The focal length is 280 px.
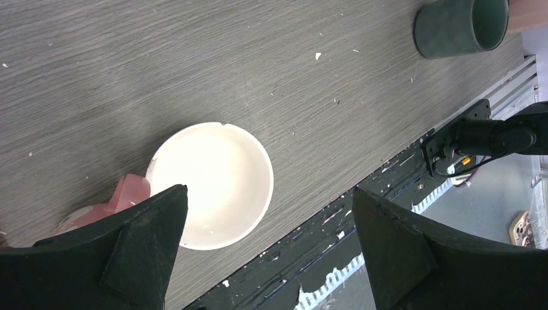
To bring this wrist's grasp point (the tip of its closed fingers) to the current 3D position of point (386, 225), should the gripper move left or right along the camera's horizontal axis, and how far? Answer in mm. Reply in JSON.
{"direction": "right", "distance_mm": 45}

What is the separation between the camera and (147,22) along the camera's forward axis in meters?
0.262

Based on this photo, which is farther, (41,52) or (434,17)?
(434,17)

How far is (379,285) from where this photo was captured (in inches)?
4.39

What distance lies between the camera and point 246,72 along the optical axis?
313 millimetres

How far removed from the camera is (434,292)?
74mm

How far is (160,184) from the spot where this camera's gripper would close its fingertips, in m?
0.145

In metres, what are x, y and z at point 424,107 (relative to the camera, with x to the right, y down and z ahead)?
(0.250, -0.082, 0.461)

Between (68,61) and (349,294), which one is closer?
(68,61)

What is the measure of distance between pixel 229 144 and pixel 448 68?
42.2 cm

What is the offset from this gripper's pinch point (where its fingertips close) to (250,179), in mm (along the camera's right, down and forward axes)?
(-21, 6, 136)

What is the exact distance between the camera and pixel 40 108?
0.234 metres

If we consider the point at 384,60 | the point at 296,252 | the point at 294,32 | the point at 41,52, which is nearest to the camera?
the point at 41,52

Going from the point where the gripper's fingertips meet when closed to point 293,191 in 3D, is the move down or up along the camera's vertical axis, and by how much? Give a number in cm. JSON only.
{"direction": "down", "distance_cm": 2.7}

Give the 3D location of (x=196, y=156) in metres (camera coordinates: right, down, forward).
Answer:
(-0.079, 0.000, 0.287)

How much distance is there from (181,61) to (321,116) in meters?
0.184

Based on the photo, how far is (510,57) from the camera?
22.20 inches

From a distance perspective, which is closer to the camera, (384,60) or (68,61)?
(68,61)

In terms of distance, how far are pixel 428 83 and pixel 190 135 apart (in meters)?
0.405

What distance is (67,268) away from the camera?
0.204ft

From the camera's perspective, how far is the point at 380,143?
42.4 cm

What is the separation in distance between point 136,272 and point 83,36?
238 millimetres

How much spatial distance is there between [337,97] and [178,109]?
0.206m

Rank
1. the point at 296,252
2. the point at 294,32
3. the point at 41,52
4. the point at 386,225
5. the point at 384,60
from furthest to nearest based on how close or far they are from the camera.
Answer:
the point at 384,60 → the point at 296,252 → the point at 294,32 → the point at 41,52 → the point at 386,225

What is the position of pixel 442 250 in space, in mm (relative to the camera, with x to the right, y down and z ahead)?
(43, 24, 70)

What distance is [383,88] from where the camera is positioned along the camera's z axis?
0.413 m

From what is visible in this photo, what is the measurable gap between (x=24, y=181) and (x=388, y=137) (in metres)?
0.437
